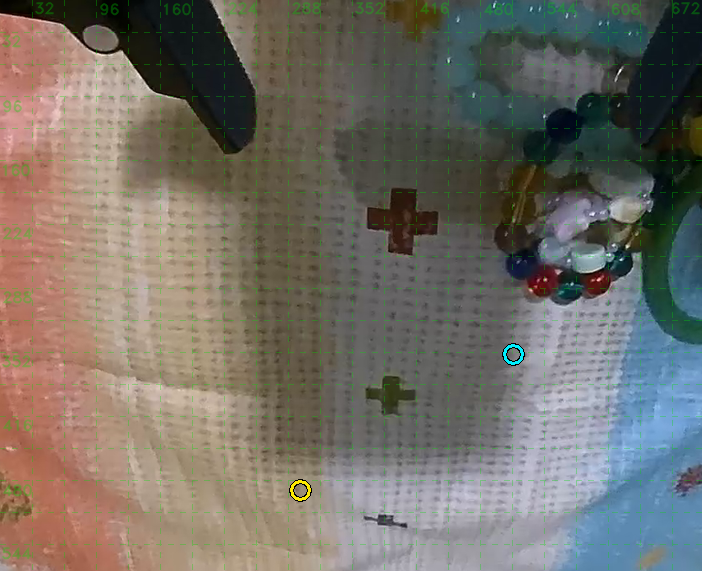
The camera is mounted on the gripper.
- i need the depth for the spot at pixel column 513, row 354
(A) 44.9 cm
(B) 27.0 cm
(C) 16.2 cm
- C
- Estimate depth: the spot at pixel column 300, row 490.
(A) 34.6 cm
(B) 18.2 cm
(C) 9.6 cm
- B
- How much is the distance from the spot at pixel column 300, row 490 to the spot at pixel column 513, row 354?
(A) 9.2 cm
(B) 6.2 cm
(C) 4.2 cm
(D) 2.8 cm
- A
